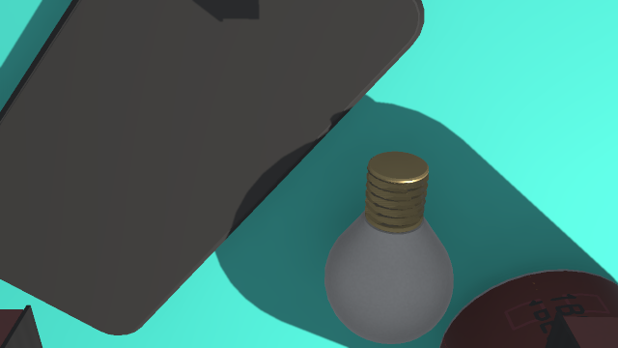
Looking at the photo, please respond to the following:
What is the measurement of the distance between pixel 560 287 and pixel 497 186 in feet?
0.132

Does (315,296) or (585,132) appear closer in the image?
(585,132)

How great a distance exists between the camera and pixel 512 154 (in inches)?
6.84

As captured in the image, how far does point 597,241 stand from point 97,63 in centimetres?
16.8

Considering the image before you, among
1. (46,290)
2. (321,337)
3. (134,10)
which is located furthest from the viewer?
(321,337)

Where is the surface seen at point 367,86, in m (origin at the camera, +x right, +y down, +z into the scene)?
(0.016, -0.024, 0.153)

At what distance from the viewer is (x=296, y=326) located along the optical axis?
0.207 m

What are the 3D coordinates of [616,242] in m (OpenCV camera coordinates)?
(0.105, 0.023, 0.192)

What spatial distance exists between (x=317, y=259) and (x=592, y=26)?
109 millimetres

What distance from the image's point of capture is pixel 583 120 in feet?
0.553

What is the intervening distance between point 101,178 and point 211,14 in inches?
2.33

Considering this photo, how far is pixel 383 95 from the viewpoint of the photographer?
0.534 ft

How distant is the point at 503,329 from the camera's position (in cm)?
18.0

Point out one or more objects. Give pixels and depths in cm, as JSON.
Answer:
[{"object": "bulb", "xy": [390, 258], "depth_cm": 15.3}, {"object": "phone", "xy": [170, 136], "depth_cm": 15.8}]

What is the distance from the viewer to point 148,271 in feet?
0.597

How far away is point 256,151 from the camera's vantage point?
16.1 centimetres

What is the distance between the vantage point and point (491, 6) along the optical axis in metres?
0.151

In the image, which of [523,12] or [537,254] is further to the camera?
[537,254]
